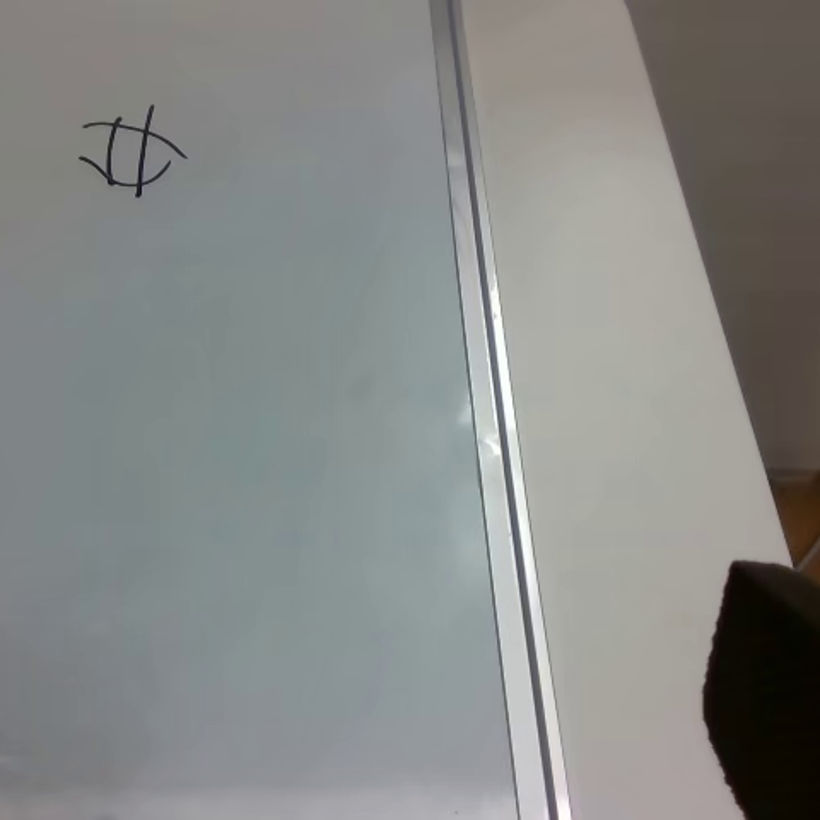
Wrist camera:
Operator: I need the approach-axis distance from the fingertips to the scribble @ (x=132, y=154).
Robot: About 43.9 cm, forward only.
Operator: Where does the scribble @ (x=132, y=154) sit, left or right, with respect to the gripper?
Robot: I'd say left.
